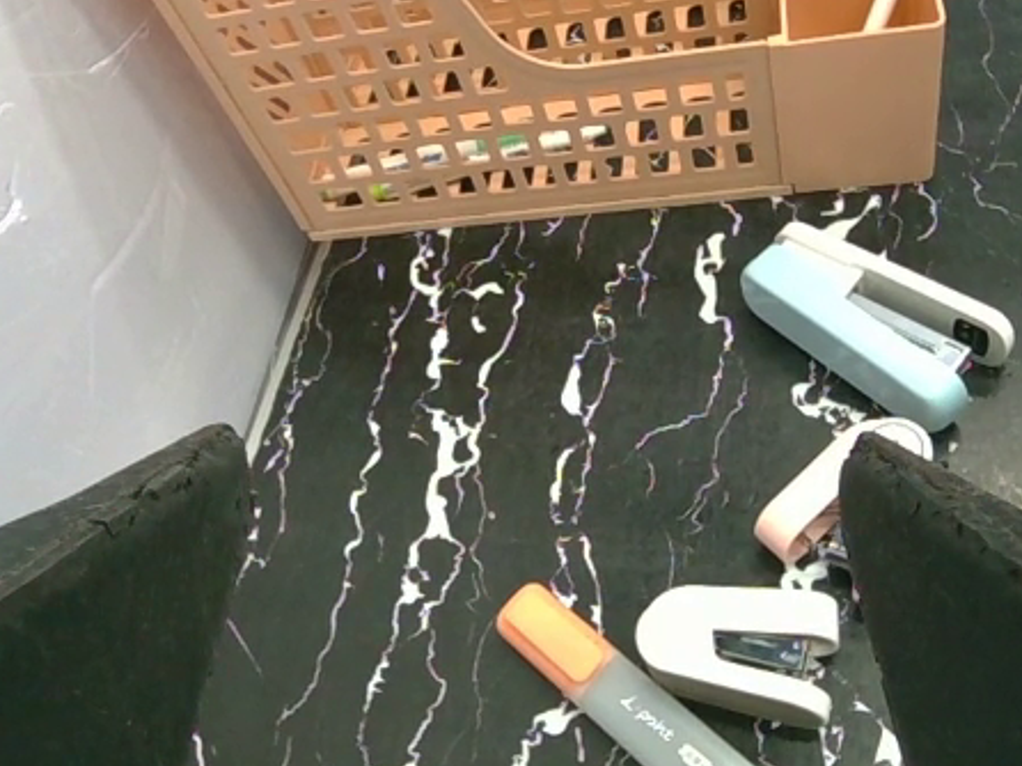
<question>To pick up the stapler at (734, 641), how wide is it across?</question>
<answer>0.039 m</answer>
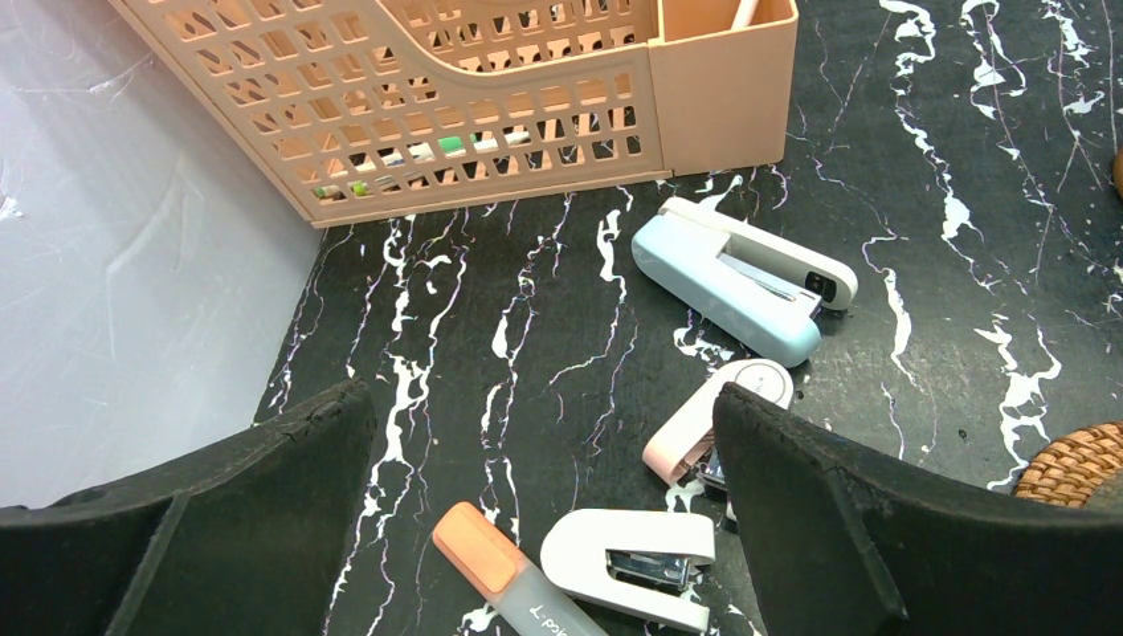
<question>To pick up the blue stapler at (754, 281), how wide is it across?</question>
<answer>0.050 m</answer>
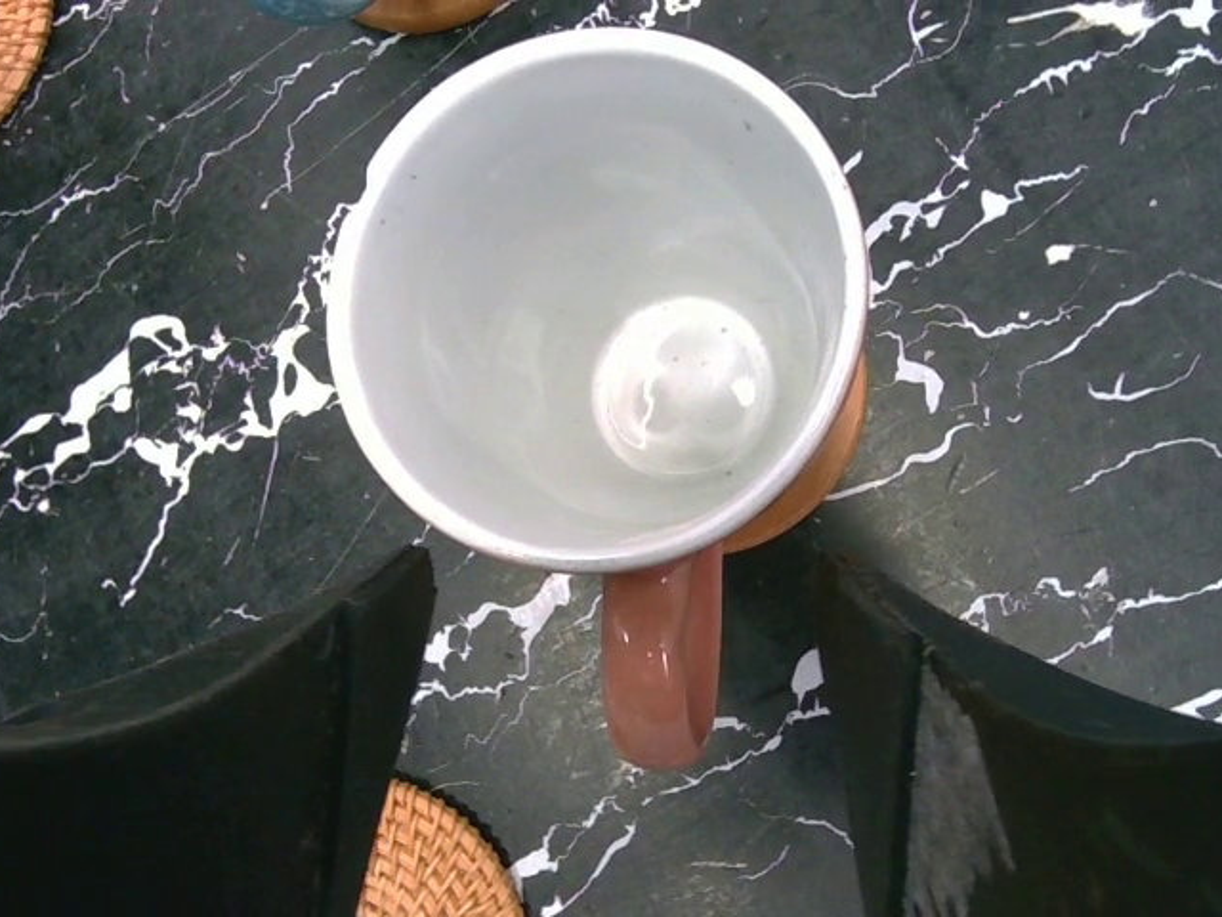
<question>To pick up the big beige ceramic cup at (602, 276), how wide is it across?</question>
<answer>0.075 m</answer>
